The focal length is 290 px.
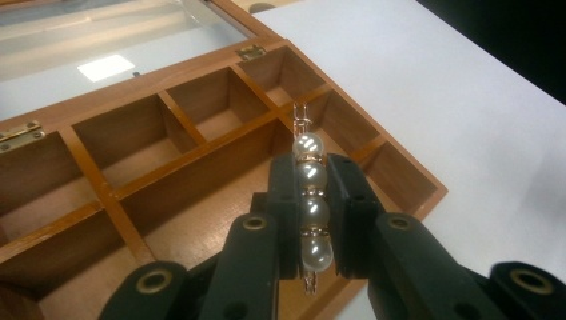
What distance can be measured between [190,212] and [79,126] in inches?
3.64

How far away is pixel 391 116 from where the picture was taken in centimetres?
32.3

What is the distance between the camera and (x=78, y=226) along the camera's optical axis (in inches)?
6.09

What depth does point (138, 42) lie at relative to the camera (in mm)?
297

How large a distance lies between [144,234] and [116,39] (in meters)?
0.209

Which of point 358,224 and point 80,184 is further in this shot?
point 80,184

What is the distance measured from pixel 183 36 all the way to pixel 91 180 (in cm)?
20.9

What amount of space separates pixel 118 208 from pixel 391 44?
0.387 meters

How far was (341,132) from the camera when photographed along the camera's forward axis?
0.884 feet

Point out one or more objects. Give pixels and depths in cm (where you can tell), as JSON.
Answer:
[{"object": "short pearl-and-gold-wire strand", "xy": [310, 194]}, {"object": "wooden box", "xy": [166, 154], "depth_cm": 23.9}]

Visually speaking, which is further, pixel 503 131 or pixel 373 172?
pixel 503 131

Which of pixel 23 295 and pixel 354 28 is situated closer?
pixel 23 295

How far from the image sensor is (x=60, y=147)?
0.610ft

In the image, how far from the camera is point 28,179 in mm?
187

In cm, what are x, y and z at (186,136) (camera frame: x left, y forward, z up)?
(6.8, 20.4, 1.7)

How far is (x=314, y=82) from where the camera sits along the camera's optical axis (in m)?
0.263

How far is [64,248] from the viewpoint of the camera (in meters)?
0.160

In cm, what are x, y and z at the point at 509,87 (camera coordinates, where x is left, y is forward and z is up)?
(-31.7, 40.3, 10.3)
